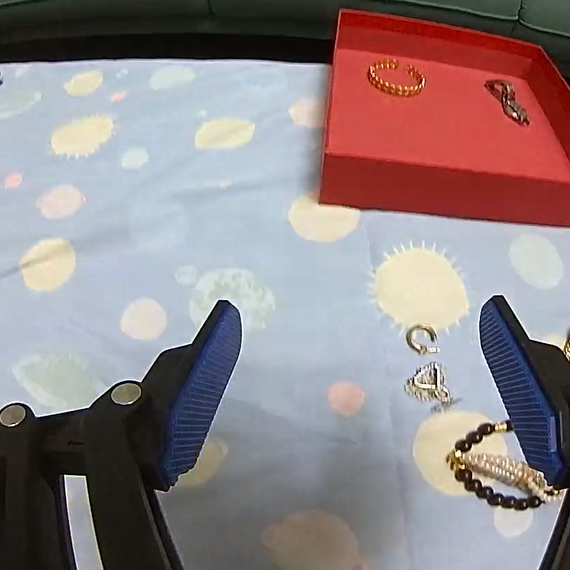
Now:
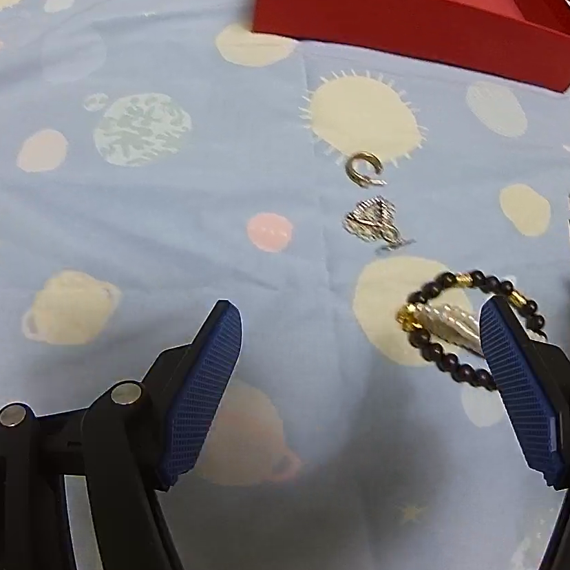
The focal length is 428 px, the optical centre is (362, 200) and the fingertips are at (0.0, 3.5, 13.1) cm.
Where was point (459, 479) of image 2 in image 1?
out of view
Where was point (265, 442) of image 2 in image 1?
[342, 554]
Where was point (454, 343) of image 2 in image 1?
[490, 478]
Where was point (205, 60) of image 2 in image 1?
[280, 235]
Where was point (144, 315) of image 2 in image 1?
[249, 464]
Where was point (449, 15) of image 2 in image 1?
[496, 183]
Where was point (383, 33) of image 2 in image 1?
[436, 200]
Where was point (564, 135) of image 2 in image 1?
out of view
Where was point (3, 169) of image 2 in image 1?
[108, 332]
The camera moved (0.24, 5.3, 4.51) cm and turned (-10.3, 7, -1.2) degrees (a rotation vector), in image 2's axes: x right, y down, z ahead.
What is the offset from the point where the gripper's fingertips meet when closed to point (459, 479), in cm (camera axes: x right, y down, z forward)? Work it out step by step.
Same point in image 1: out of view, so can't triangulate
Depth by eye ≈ 14.0 cm
Right of the camera ≈ 3.8 cm
Down from the camera ≈ 11.1 cm
From the fingertips = (right, down, depth) - fingertips = (3.8, 11.1, 14.0) - (0.0, 3.5, 13.1) = (3.8, 7.6, 0.9) cm
Between the fingers? no
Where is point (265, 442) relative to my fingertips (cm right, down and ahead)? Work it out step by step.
Same point in image 1: (342, 554)
Lens distortion: too large to triangulate
Depth by eye ≈ 13.3 cm
Right of the camera ≈ -3.5 cm
Down from the camera ≈ 8.7 cm
From the fingertips = (right, down, depth) - fingertips = (-3.5, 8.7, 13.3) - (0.0, 3.5, 13.1) = (-3.5, 5.2, 0.2) cm
Between the fingers? no
